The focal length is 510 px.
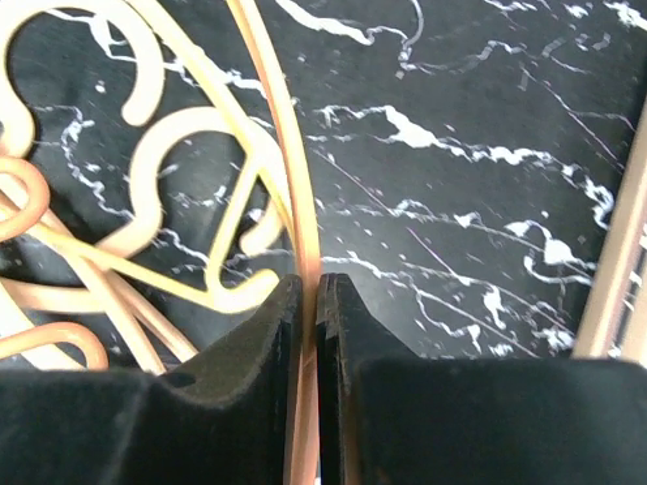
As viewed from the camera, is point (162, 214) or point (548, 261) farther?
point (548, 261)

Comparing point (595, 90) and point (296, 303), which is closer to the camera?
point (296, 303)

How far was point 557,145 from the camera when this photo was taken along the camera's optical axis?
0.27m

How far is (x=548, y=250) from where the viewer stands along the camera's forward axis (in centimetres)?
27.6

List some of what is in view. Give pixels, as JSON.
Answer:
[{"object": "salmon hanger", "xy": [264, 73]}]

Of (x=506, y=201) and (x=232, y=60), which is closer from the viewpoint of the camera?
(x=232, y=60)

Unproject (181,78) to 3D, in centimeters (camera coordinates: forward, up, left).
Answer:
(21.4, 6.9, 5.9)

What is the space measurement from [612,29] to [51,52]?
287 mm

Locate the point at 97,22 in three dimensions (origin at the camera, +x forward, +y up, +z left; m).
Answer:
(0.203, 0.088, 0.090)

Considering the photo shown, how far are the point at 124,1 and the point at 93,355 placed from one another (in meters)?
0.14

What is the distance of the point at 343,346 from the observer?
3.45 inches

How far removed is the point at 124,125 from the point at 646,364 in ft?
0.87

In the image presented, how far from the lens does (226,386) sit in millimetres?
69

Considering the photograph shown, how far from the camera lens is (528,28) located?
26.3 centimetres

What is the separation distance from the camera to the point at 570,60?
273 mm

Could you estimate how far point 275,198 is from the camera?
0.23 metres

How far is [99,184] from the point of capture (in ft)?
0.68

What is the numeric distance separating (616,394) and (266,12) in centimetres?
22.5
